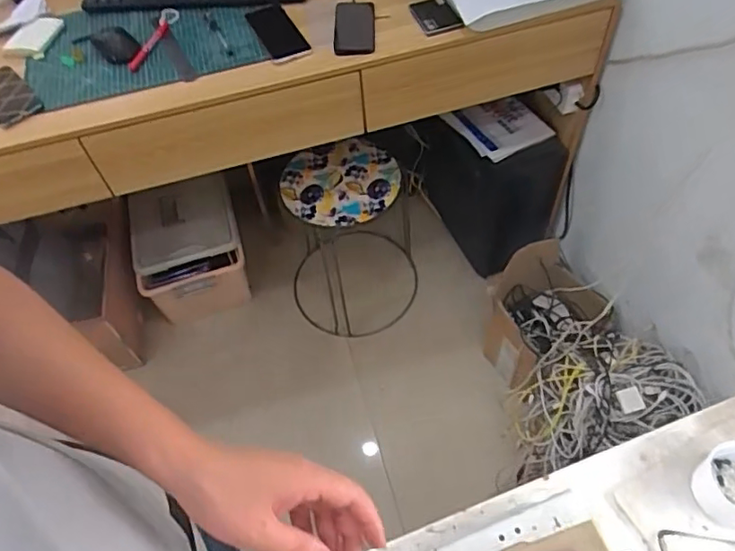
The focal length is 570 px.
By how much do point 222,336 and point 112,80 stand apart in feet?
2.568

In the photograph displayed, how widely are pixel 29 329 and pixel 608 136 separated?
107.2 cm

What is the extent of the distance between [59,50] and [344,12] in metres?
0.531

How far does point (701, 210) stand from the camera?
1.017m

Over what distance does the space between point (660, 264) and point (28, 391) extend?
1133 mm

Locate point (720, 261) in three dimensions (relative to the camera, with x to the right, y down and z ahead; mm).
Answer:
(589, -25, 963)

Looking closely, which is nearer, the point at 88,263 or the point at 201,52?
the point at 201,52

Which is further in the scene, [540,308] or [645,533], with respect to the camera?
[540,308]

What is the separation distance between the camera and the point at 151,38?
1.053 m

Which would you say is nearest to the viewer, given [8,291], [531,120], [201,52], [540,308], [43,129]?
[8,291]

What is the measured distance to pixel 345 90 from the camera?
0.970m

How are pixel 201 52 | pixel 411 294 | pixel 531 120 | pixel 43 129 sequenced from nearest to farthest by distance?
1. pixel 43 129
2. pixel 201 52
3. pixel 531 120
4. pixel 411 294

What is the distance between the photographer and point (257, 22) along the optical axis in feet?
3.304

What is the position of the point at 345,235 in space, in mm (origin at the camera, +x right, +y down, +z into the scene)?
(-68, -119, 1664)

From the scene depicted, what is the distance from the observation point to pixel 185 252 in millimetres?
1480

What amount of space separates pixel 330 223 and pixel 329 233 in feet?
1.370

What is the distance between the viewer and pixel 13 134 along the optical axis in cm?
91.9

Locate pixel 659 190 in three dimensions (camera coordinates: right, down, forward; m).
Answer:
(0.540, -0.159, 1.059)

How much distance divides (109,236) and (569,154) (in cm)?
119.1

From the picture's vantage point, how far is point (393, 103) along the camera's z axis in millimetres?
1014

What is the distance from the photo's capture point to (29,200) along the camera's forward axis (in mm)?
1021

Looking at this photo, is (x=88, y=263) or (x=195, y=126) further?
(x=88, y=263)

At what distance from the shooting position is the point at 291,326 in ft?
5.169
